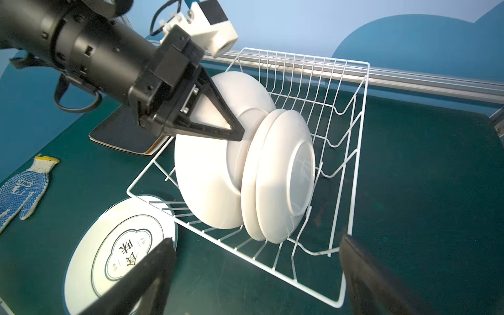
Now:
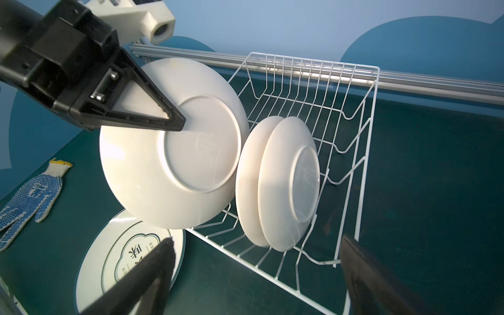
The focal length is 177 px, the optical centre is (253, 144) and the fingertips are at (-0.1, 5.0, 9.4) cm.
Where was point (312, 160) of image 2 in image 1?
[309, 153]
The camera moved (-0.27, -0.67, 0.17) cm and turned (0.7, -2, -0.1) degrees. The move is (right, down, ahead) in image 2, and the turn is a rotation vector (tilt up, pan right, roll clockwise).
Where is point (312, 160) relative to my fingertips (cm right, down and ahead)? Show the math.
Same point in image 1: (309, 153)
Lens distortion: small
With the camera's turn undone = (309, 153) rotated by (-0.7, 2, 0.1) degrees = (316, 155)
Disparity in y = 155 - 160 = -5 px, too small to triangulate
Estimated depth ≈ 28.3 cm
Right of the camera ≈ 9.5 cm
Down from the camera ≈ 2.4 cm
Offset = (right, down, depth) - fingertips = (9.5, 2.4, 28.3) - (-0.1, 5.0, 9.4) = (9.6, -2.6, 18.9) cm
Is that point where the fingertips would close? no
